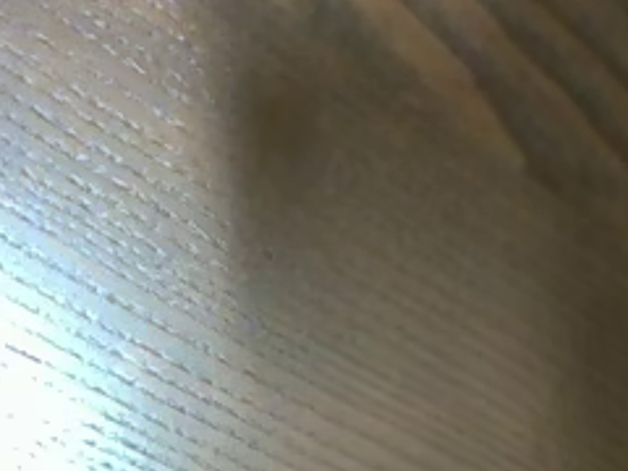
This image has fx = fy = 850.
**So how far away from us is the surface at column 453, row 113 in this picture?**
19.5 cm

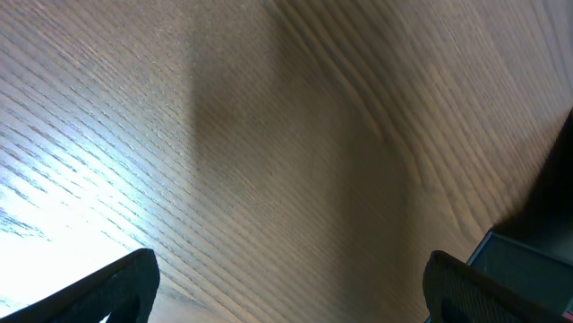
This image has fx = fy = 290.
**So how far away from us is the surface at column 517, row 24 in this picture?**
26.8 cm

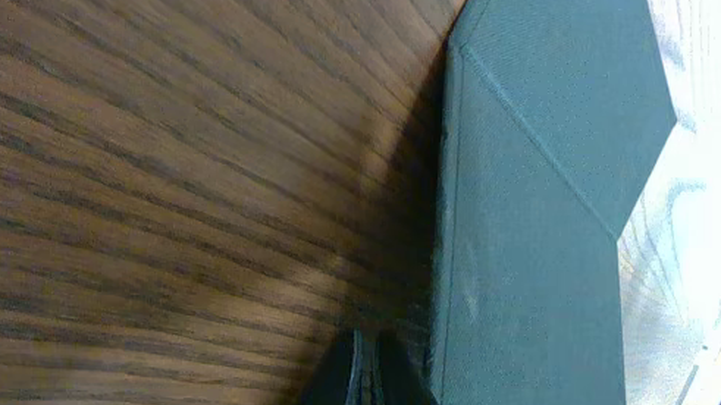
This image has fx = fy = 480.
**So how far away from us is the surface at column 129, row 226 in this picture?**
8.2 cm

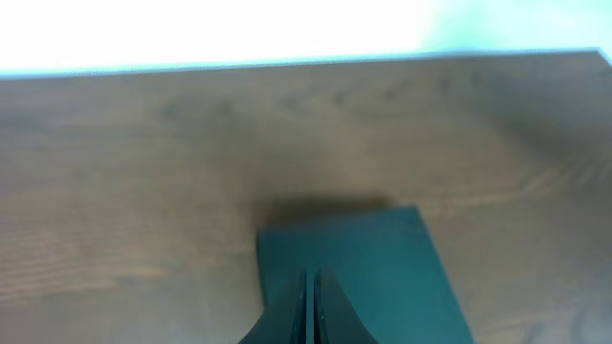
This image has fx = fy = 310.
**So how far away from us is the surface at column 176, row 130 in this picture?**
48.1 cm

